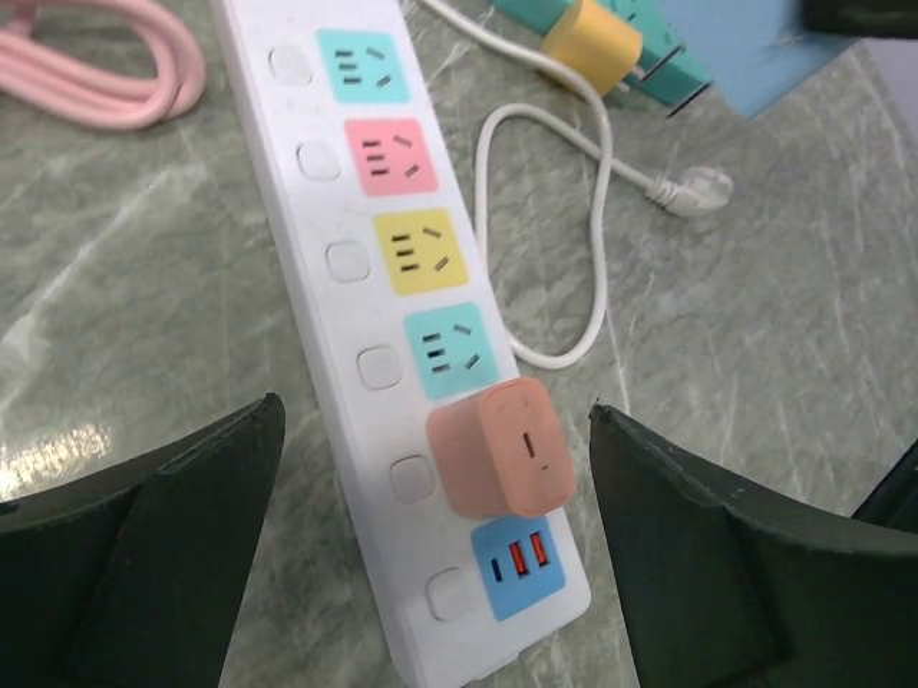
If someone wrongly assumed the teal power strip at <680, 78> and the white power strip at <399, 323> were equally far from the camera, would they underestimate or overestimate how big the teal power strip at <680, 78> is compared with the white power strip at <399, 323>?
A. overestimate
B. underestimate
Answer: B. underestimate
To get the teal power strip at <680, 78> out of the picture by the longest sideways route, do I slide it left or right?
A. left
B. right
Answer: A. left
If the gripper shifted slightly left, as seen from its camera, would its distance to the teal power strip at <680, 78> become smaller or larger?
A. smaller
B. larger
Answer: B. larger
Towing the teal power strip at <680, 78> and the orange plug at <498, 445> away from the lens together, is the orange plug the trailing one?
A. yes
B. no
Answer: A. yes
